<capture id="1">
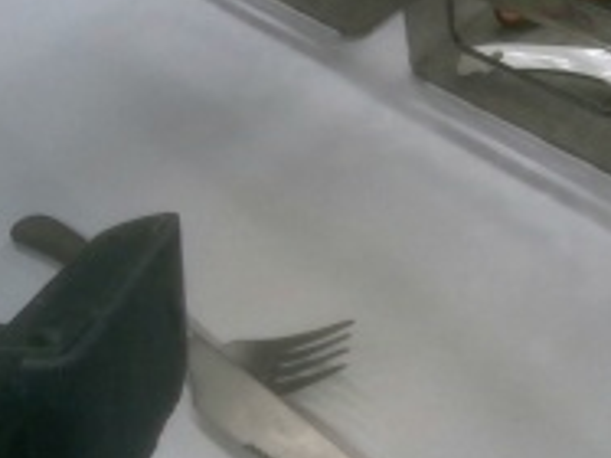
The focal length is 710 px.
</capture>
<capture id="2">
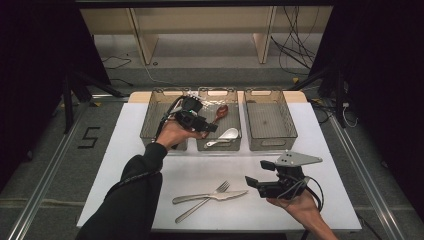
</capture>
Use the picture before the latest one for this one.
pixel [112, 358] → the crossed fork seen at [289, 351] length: 0.18 meters
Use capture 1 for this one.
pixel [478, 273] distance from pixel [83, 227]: 0.17 meters
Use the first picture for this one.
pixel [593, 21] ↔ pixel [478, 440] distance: 0.14 meters
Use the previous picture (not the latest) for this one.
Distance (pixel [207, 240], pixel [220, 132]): 0.07 meters
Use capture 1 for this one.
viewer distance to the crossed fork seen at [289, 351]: 0.26 meters
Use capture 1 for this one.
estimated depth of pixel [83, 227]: 0.32 meters
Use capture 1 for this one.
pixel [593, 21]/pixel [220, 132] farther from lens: pixel [220, 132]
